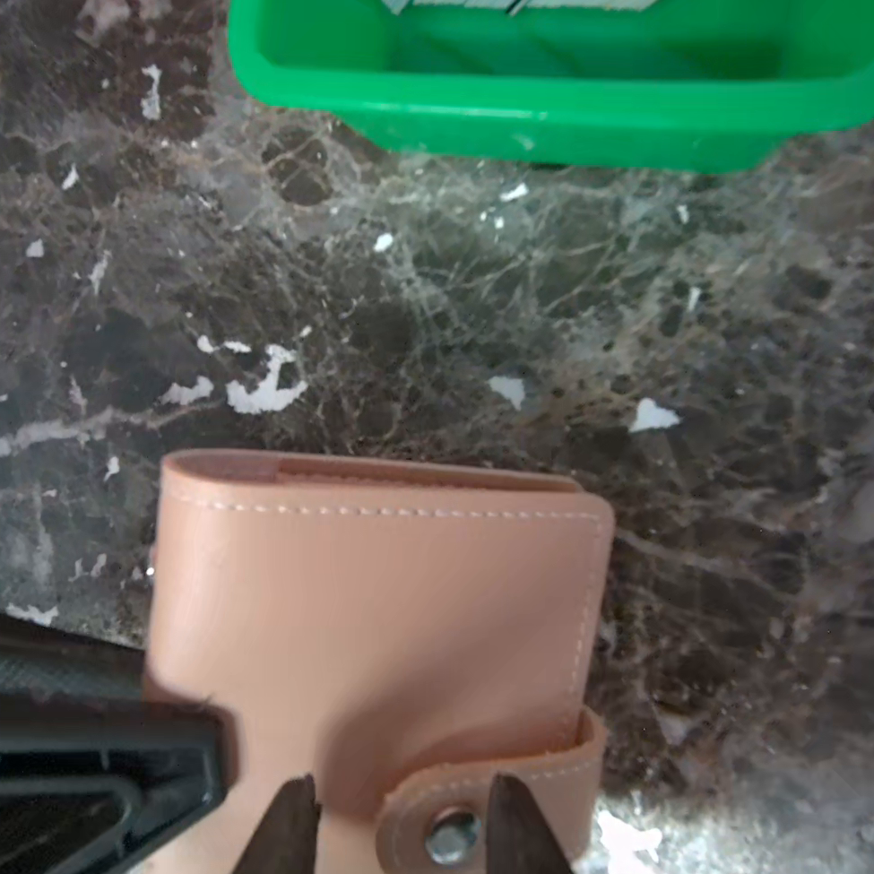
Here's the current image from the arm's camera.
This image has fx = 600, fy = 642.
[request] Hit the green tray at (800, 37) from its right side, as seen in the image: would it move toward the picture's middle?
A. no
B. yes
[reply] B
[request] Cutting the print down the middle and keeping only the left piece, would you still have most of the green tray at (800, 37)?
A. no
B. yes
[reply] A
